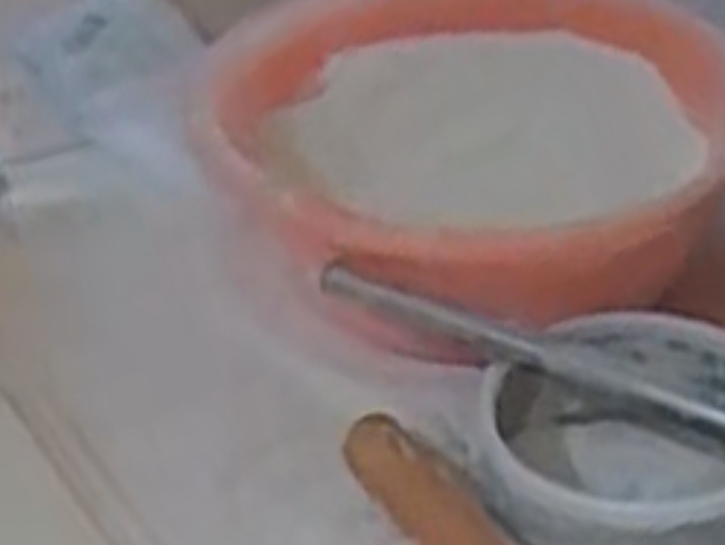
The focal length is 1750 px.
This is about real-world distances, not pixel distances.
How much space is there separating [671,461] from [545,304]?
3.76 inches

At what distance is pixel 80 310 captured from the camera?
0.98 meters

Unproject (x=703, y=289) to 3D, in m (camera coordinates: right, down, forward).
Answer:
(0.188, 0.010, 0.952)

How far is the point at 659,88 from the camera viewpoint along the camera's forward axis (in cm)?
107.7

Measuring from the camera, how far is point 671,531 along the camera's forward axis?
70.2cm

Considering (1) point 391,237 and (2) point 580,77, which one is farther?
(2) point 580,77

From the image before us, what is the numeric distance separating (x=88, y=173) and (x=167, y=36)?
0.12m

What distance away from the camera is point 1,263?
1027mm

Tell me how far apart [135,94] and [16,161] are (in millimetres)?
91

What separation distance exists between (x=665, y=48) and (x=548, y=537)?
0.42 meters

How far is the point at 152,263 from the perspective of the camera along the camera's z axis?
0.95 m

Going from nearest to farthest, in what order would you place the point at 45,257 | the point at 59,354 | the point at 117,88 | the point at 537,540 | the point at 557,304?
the point at 537,540 → the point at 557,304 → the point at 59,354 → the point at 45,257 → the point at 117,88

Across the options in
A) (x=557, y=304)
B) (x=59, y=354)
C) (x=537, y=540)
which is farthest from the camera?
(x=59, y=354)

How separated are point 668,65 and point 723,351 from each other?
0.29m

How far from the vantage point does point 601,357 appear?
77.7 cm

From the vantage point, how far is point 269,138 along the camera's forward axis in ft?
3.42

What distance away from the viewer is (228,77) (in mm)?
1044

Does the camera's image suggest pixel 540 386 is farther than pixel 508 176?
No

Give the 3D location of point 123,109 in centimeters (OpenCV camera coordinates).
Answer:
(-15.8, -10.9, 118.5)

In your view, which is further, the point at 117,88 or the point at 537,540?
the point at 117,88

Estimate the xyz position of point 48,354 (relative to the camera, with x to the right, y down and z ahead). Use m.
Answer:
(-0.160, 0.041, 0.921)

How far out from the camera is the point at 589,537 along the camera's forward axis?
70.9 centimetres

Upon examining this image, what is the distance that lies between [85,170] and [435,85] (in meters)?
0.28
